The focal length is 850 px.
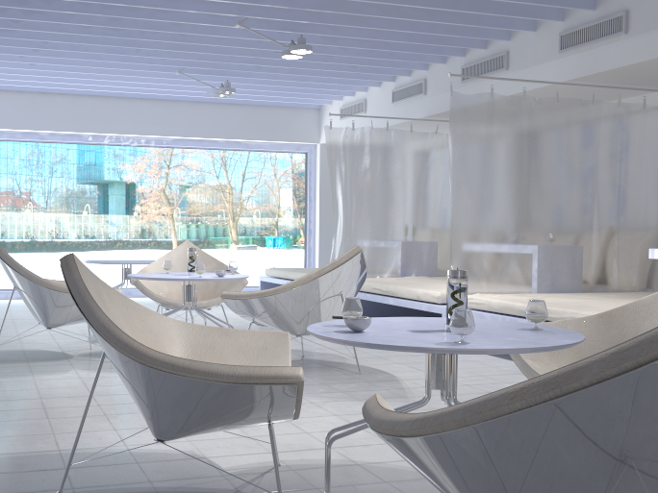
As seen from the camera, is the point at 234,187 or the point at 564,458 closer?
the point at 564,458

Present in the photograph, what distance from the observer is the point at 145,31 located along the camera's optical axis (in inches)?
283

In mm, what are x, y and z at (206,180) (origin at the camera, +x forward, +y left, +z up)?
(12474, 1804, 976)

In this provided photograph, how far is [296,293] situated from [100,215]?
7635 millimetres

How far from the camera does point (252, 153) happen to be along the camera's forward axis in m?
12.7

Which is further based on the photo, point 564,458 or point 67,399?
point 67,399

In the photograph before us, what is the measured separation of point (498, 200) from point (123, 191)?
23.0 feet

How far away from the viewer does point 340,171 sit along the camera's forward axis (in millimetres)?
8288

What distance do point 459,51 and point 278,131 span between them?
3.59 meters

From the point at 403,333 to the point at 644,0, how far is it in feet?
14.2

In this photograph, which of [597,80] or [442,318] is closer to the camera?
[442,318]

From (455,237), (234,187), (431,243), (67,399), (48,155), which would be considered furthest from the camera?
(234,187)

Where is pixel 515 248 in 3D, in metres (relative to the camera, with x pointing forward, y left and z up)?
(6.47, -1.38, -0.02)

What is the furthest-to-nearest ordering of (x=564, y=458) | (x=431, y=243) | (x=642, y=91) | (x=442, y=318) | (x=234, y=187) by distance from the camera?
1. (x=234, y=187)
2. (x=431, y=243)
3. (x=642, y=91)
4. (x=442, y=318)
5. (x=564, y=458)

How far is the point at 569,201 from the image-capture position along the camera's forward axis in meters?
6.64

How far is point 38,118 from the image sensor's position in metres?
9.86

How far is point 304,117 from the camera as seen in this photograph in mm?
11143

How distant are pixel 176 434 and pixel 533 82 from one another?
15.8 ft

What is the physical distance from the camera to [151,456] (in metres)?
3.09

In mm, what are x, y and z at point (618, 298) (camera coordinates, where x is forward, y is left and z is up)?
(5979, -1968, -357)

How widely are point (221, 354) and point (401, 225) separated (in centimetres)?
567

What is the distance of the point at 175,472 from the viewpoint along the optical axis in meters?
2.89

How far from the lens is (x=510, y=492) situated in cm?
148
